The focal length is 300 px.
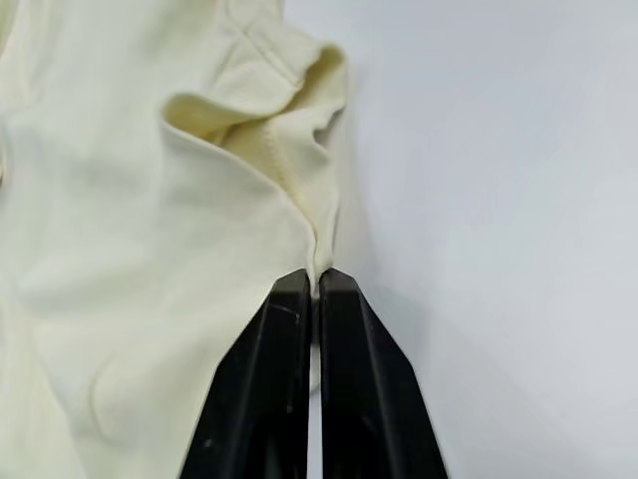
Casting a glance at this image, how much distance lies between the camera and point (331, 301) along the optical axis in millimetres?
72

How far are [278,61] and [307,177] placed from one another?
0.051 meters

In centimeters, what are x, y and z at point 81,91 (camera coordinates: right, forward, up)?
(-15.2, 19.3, 10.6)

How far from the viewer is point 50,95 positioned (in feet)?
0.664

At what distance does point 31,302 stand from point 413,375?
228 mm

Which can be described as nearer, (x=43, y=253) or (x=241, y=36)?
(x=241, y=36)

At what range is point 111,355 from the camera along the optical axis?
0.491 ft

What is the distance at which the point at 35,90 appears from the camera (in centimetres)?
20.8

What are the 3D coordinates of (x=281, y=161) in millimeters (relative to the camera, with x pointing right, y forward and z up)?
(-14, 113, 36)

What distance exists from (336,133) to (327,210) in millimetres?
35

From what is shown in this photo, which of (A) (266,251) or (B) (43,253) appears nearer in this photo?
(A) (266,251)

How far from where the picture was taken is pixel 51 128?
0.193 meters

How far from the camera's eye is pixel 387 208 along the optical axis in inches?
4.54

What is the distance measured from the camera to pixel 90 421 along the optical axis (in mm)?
146

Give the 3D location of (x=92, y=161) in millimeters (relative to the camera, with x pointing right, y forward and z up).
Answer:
(-132, 177, 56)

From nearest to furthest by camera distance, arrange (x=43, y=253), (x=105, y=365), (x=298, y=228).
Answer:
(x=298, y=228) → (x=105, y=365) → (x=43, y=253)

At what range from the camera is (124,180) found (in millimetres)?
166

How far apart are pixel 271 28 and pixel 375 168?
0.248 feet

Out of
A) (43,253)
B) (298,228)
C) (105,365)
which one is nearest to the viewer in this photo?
(298,228)

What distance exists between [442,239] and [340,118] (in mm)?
63

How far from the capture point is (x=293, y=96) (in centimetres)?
11.9

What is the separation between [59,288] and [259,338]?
0.571 ft

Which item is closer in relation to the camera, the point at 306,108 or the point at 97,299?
the point at 306,108
